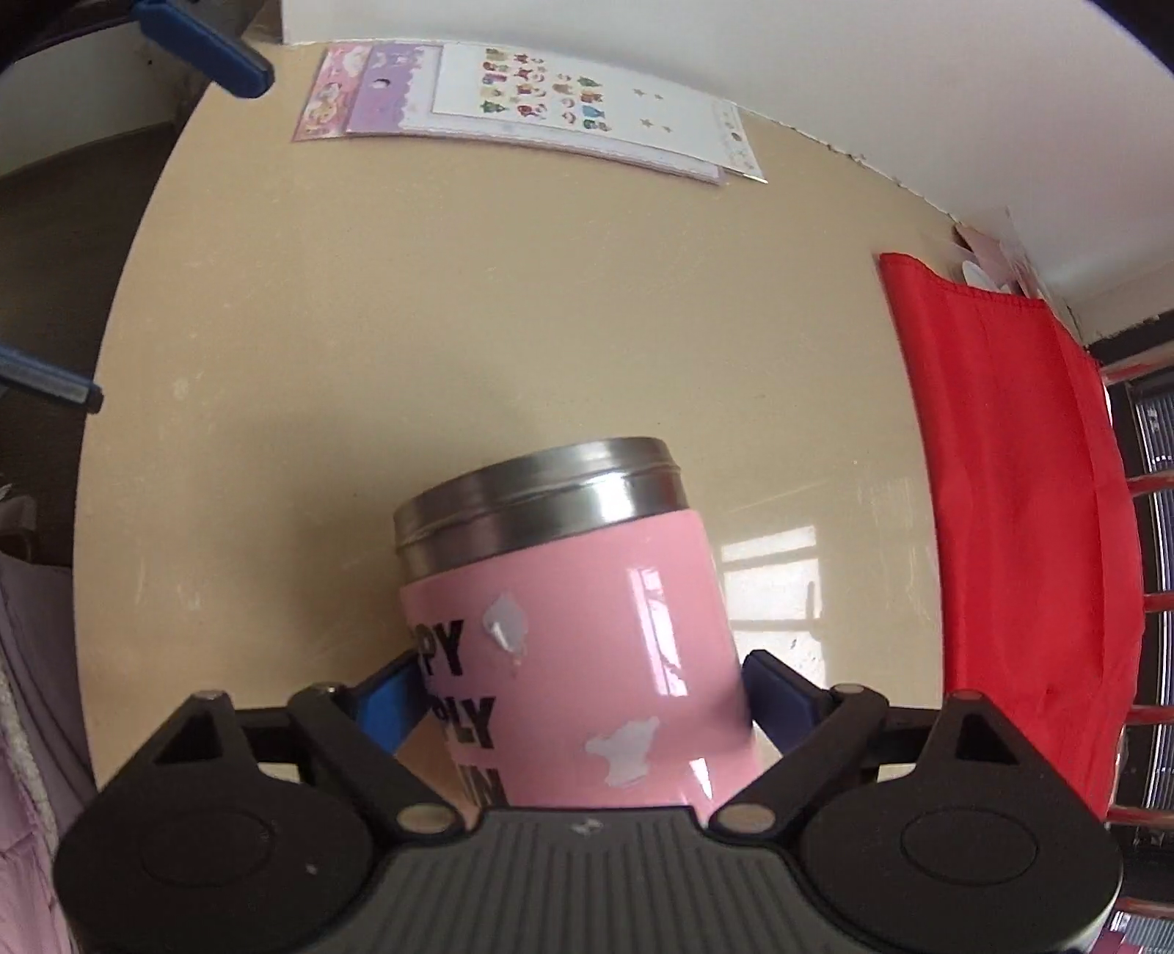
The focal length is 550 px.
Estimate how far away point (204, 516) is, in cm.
14.9
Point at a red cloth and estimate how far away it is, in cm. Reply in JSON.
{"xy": [1033, 508], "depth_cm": 28.5}
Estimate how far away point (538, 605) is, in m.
0.10
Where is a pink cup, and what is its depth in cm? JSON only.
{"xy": [564, 607], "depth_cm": 9.8}
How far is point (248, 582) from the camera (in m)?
0.15
